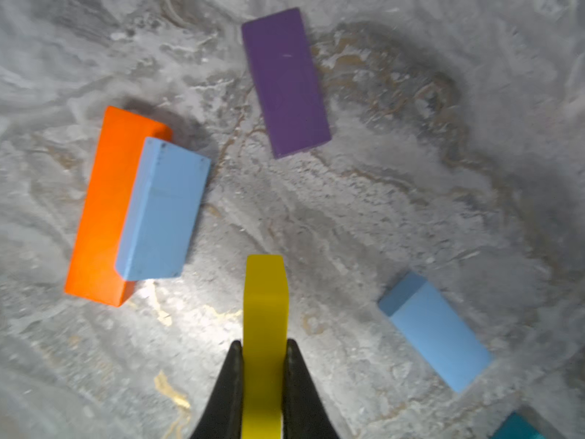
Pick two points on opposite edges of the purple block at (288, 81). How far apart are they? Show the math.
Physical size ≈ 3.2 cm
Edges: (256, 91), (319, 73)
Size in the image = √((319 − 256)² + (91 − 73)²) = 66 px
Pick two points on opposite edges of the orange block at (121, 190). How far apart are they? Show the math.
Physical size ≈ 8.8 cm
Edges: (94, 300), (140, 116)
Size in the image = √((140 − 94)² + (300 − 116)²) = 190 px
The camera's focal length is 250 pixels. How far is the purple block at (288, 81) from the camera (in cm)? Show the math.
Distance = focal length × physical size ÷ size in the image = 250 × 3.2 ÷ 66 = 12.1 cm
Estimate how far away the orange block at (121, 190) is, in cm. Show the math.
Distance = focal length × physical size ÷ size in the image = 250 × 8.8 ÷ 190 = 11.6 cm
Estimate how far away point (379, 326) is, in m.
0.15
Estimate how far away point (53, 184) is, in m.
0.13
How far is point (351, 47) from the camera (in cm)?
13.4
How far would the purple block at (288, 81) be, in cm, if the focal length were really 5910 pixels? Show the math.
Distance = focal length × physical size ÷ size in the image = 5910 × 3.2 ÷ 66 = 286.5 cm
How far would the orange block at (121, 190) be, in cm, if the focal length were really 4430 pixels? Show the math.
Distance = focal length × physical size ÷ size in the image = 4430 × 8.8 ÷ 190 = 205.2 cm
